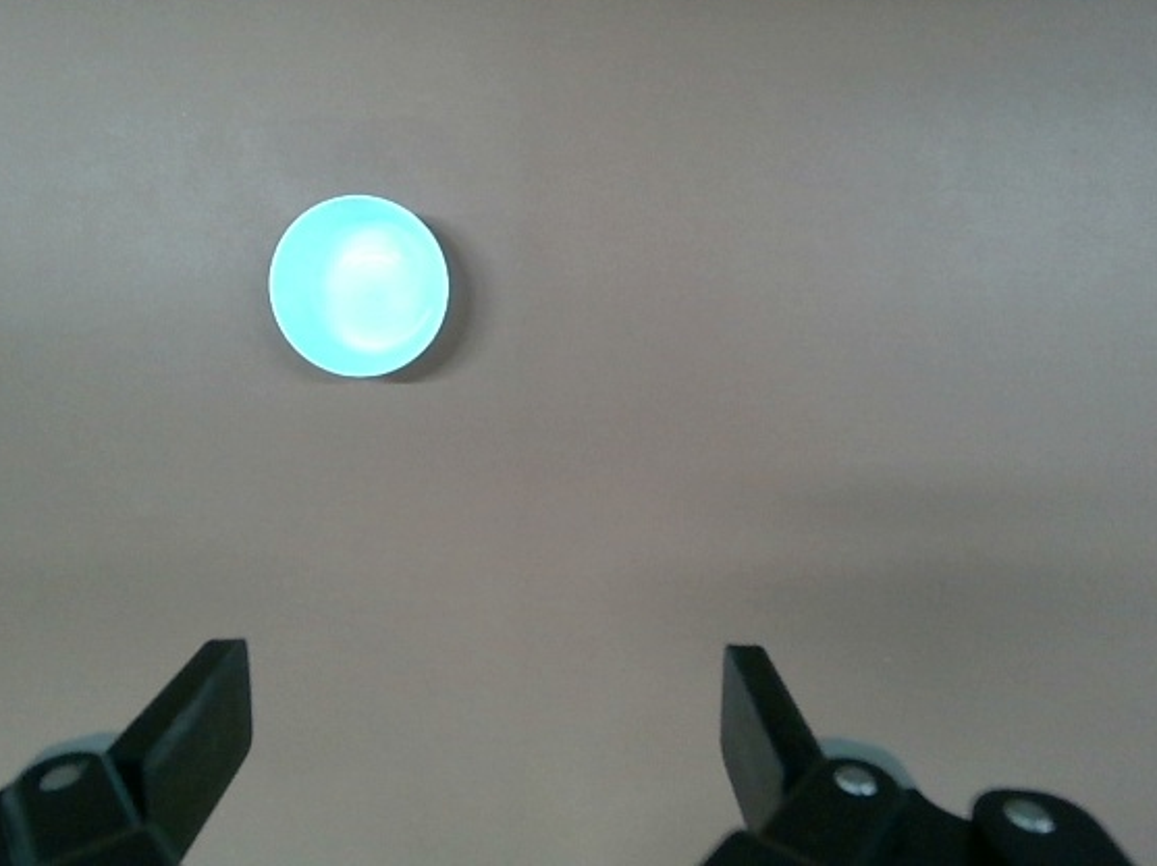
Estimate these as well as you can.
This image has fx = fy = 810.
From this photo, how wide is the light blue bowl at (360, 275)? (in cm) 11.9cm.
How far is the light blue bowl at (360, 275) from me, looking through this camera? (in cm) 56.3cm.
